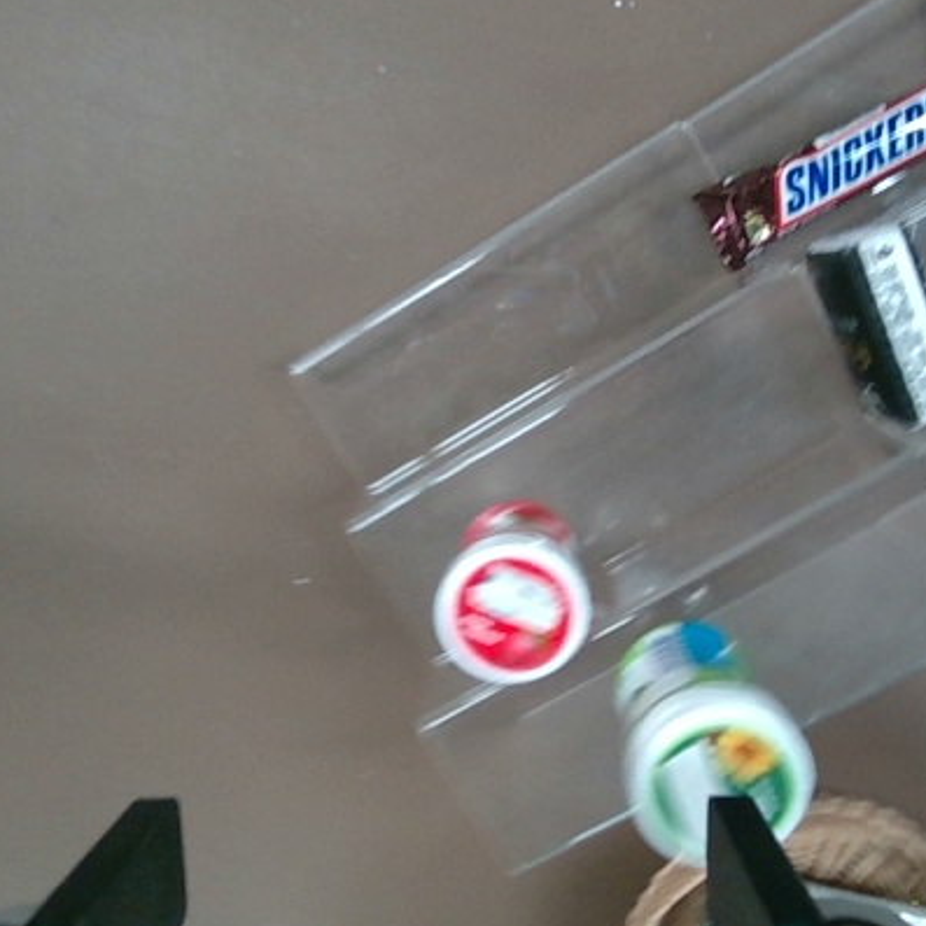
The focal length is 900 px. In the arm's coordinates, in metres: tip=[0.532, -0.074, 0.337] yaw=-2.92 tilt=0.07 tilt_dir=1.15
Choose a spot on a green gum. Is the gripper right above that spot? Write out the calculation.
Green gum: at (712, 747)
Where the gripper would land: (501, 552)
Error right in the image: about 0.066 m
Error up in the image: about -0.048 m
Image right, in the arm's axes = (cos(yaw), sin(yaw)) = (cos(-2.92), sin(-2.92)) = (-0.976, -0.220)
Image up, in the arm's axes = (-sin(yaw), cos(yaw)) = (0.220, -0.976)
Move = error right * image right + error up * image up = 0.066 * (-0.976, -0.220) + (-0.048) * (0.220, -0.976) = (-0.075, 0.032) m
Target = tip + move = (0.532, -0.074) + (-0.075, 0.032) = (0.457, -0.042) m
Length of the move = sqrt((-0.075)^2 + 0.032^2) = 0.082 m
Lined up (within 0.02 m)? 0.082 >= 0.02, so no
